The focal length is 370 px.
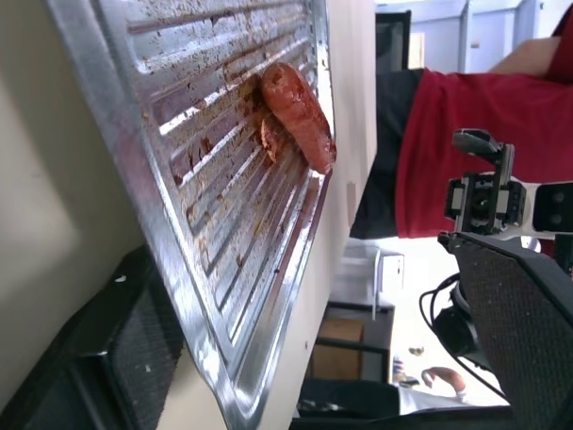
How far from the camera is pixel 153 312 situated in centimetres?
7.1

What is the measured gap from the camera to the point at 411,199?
2.558 feet

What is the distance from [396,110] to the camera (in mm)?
805

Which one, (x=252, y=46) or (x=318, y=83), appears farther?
(x=318, y=83)

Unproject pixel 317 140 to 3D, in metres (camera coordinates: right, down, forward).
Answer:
(0.015, -0.036, 0.183)

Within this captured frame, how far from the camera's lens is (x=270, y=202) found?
160 millimetres

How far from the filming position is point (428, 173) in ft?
2.511

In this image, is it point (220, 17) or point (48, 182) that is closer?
point (48, 182)

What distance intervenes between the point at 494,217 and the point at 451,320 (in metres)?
0.154

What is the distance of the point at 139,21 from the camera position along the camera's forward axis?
84 millimetres

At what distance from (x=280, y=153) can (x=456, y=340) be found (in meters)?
0.348

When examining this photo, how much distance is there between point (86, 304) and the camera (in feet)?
0.241

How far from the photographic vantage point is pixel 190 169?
0.104 meters

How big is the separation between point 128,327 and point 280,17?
16.3 centimetres

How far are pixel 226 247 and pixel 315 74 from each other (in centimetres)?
16.0

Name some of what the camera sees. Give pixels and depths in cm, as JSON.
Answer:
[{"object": "red shirt", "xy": [463, 111], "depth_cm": 77.3}]

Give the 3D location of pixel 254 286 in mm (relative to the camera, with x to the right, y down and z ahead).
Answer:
(-12, 27, 140)

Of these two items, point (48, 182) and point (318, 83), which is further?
point (318, 83)
